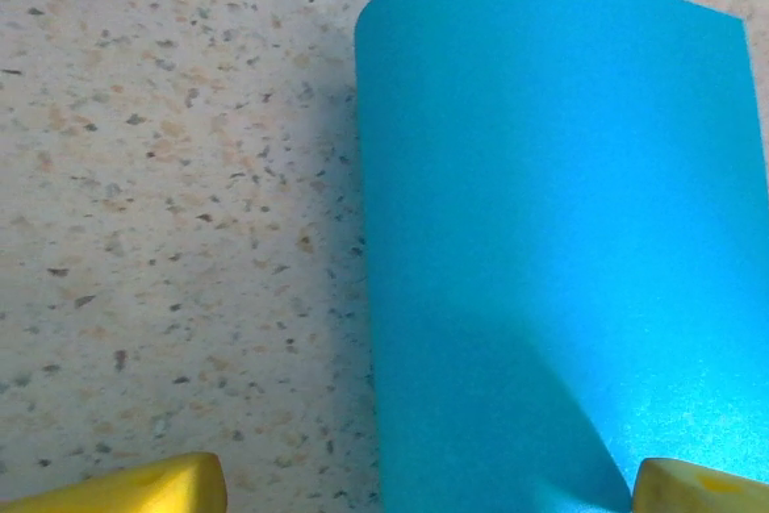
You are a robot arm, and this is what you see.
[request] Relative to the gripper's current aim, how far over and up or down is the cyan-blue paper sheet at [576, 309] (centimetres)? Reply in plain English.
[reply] Correction is 2.8 cm to the right and 2.6 cm up.
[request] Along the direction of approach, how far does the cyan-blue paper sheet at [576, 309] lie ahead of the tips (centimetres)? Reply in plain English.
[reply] Around 2.0 cm to go.
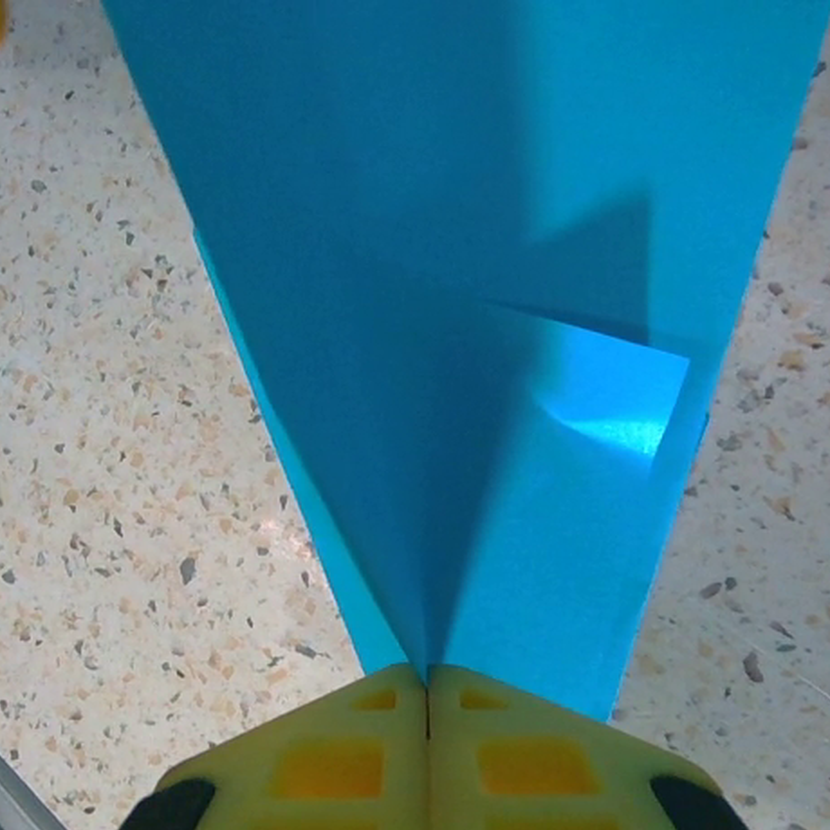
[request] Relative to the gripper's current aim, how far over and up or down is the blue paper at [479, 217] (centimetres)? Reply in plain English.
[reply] Correction is 0.8 cm to the right and 5.4 cm up.
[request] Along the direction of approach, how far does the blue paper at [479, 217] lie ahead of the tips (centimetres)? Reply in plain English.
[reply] Around 4.9 cm to go.
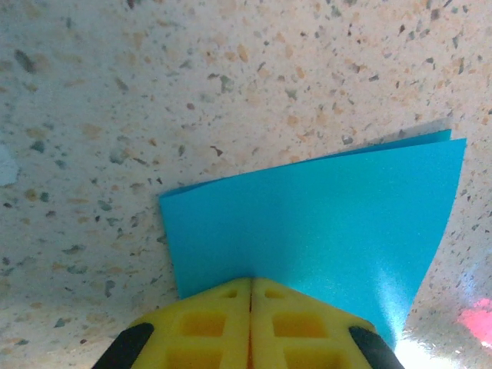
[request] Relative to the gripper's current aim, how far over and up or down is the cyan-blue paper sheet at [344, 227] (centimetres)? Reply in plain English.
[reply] Correction is 3.0 cm to the right and 1.7 cm up.
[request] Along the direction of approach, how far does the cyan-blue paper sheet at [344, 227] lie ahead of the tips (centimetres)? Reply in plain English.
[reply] Around 1.3 cm to go.
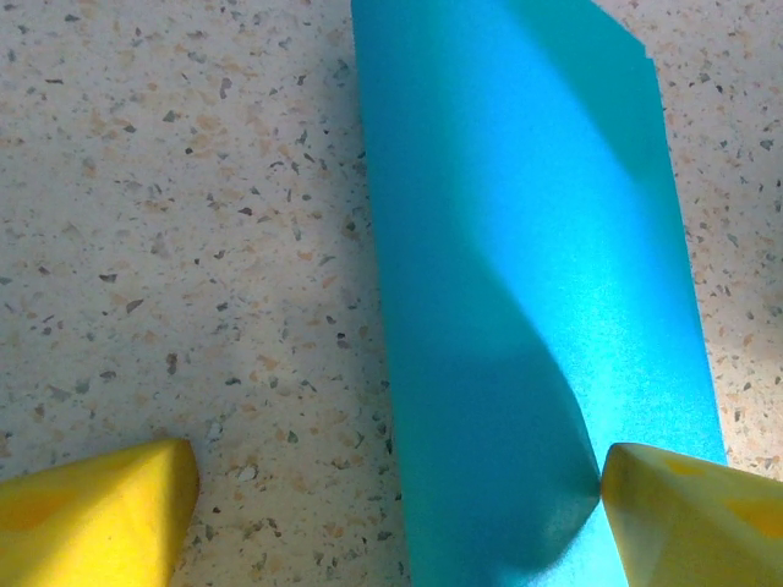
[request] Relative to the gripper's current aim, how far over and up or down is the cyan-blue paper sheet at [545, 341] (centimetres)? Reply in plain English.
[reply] Correction is 2.7 cm to the right and 2.5 cm up.
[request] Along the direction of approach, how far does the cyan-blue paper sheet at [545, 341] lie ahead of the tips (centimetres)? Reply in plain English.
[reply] Around 0.7 cm to go.
